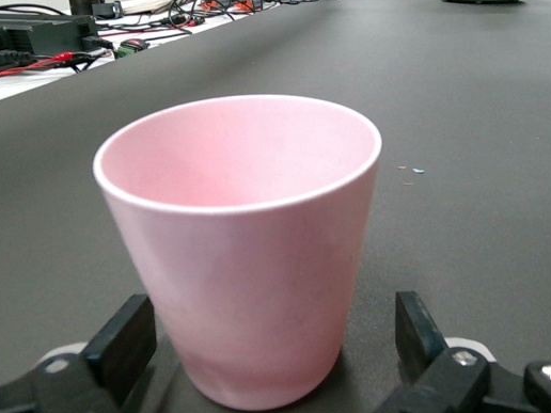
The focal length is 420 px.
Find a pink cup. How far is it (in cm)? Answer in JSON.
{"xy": [237, 194], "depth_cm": 15.1}
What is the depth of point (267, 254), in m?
0.09
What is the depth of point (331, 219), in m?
0.09
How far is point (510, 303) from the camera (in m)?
0.17
